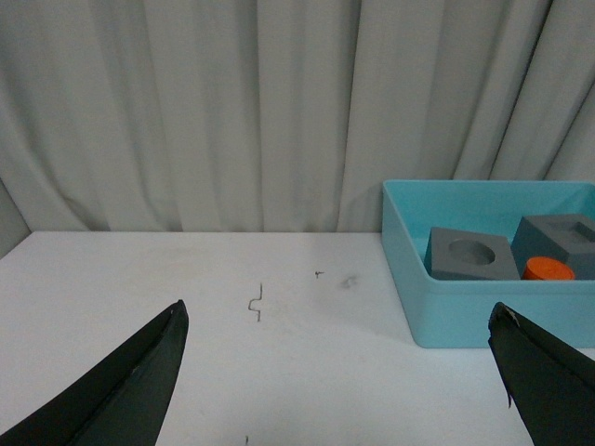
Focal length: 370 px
**Tell me how the hand must move, in its own frame, to be at the blue box located at (447, 311). (in cm)**
14.4 centimeters right / 19.1 centimeters down / 20.5 centimeters forward

